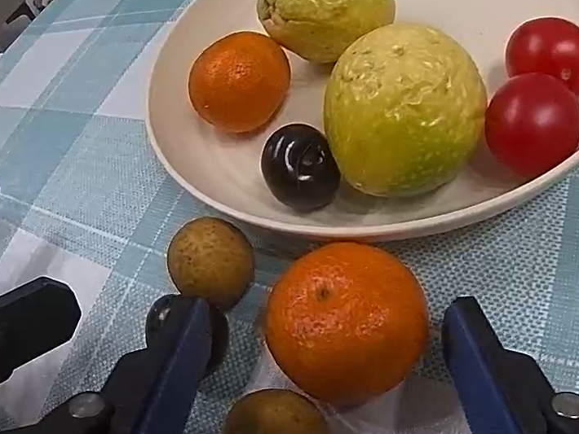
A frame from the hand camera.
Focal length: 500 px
- Knock the orange at [343, 312] into the red tomato at [556, 47]: which way does the red tomato at [556, 47] go on camera, right or left?
1: right 2: left
- 1
- Is the red tomato at [556, 47] closer to the image's left edge than to its right edge?
1: yes 2: no
- 2
